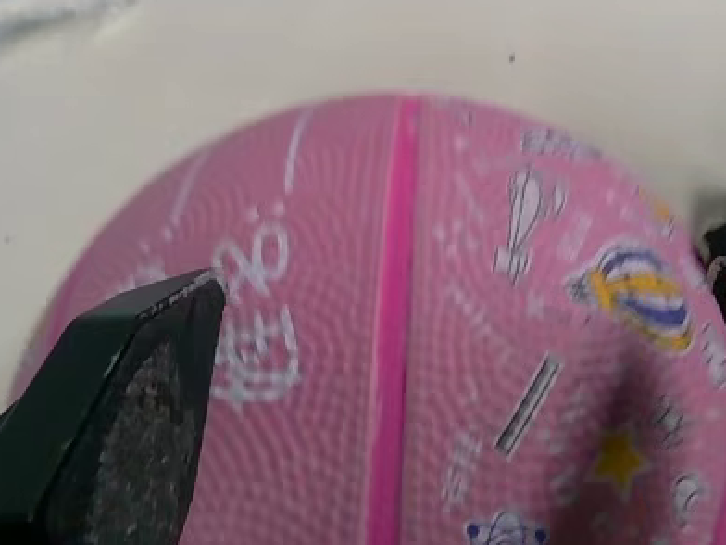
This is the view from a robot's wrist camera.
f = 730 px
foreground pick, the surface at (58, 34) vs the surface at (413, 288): The surface at (413, 288).
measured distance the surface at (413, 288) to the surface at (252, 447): 3 centimeters.
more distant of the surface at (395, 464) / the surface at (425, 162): The surface at (425, 162).
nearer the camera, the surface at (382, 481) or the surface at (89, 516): The surface at (89, 516).
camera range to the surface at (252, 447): 11 centimeters.
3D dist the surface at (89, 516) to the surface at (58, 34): 55 centimeters.
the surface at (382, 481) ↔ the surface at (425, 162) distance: 6 centimeters.
